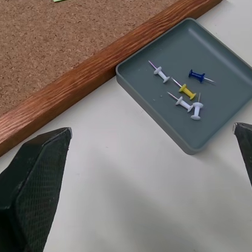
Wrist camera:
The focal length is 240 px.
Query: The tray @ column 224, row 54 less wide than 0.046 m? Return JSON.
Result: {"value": false}
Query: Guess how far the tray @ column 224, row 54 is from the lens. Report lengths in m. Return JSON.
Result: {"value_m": 0.21}
